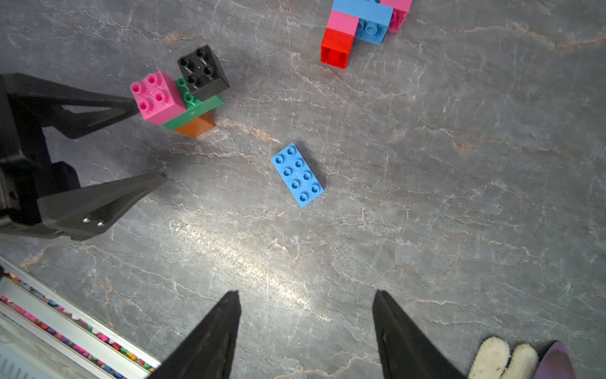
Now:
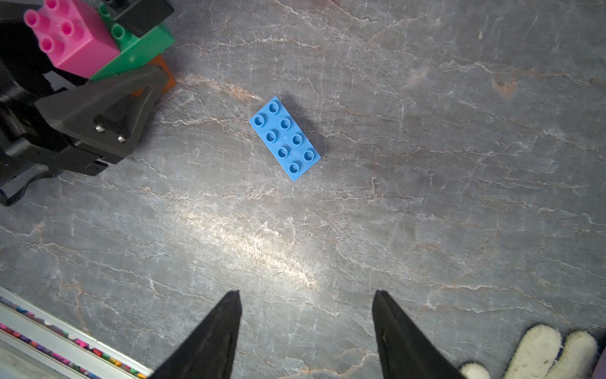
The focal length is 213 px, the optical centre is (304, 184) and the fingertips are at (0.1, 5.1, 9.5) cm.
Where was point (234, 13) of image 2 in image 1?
[264, 78]
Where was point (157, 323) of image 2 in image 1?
[175, 321]
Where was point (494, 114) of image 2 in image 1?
[454, 167]
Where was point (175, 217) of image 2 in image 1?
[202, 230]
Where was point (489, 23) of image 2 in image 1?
[450, 102]
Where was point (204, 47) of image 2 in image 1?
[239, 100]
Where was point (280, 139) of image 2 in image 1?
[293, 175]
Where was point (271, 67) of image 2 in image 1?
[289, 119]
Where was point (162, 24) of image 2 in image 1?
[219, 94]
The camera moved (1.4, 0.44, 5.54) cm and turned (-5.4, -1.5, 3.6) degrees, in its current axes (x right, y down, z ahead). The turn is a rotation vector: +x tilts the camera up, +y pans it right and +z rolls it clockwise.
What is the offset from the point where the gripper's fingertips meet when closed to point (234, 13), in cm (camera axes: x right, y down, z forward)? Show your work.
Match in image 1: (264, 78)
Lens distortion: small
With the camera's turn undone = (264, 78) rotated by (5.4, 1.5, -3.6) degrees = (260, 55)
Disparity in y = 55 - 13 = 42 px
Pixels from centre = 55 - 184 = -129 px
Depth = (focal length × move down - pixels from centre × move ahead) / disparity = (213 × 0.44 - (-129) × 5.54) / 42 = (93.72 - (-714.66)) / 42 = 808.38 / 42 = 19.2 cm
Right of the camera ≈ -6.4 cm
Down from the camera ≈ -14.3 cm
From the fingertips = (right, down, depth) - fingertips = (-6.4, -14.3, 19.2) - (0.1, 5.1, 9.5) = (-6.5, -19.4, 9.7) cm
Would the fingertips close on that exact spot? no
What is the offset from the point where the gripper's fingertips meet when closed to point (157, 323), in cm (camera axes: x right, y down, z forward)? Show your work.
Match in image 1: (175, 321)
Lens distortion: small
With the camera's turn undone = (175, 321) rotated by (5.4, 1.5, -3.6) degrees = (197, 299)
Disparity in x = 197 - 157 = 40 px
Pixels from centre = 197 - 304 = -107 px
Depth = (focal length × move right - pixels from centre × move ahead) / disparity = (213 × 1.4 - (-107) × 5.54) / 40 = (298.2 - (-592.78)) / 40 = 890.98 / 40 = 22.3 cm
Right of the camera ≈ -15.5 cm
Down from the camera ≈ 13.6 cm
From the fingertips = (right, down, depth) - fingertips = (-15.5, 13.6, 22.3) - (0.1, 5.1, 9.5) = (-15.6, 8.5, 12.8) cm
Would the fingertips close on that exact spot? no
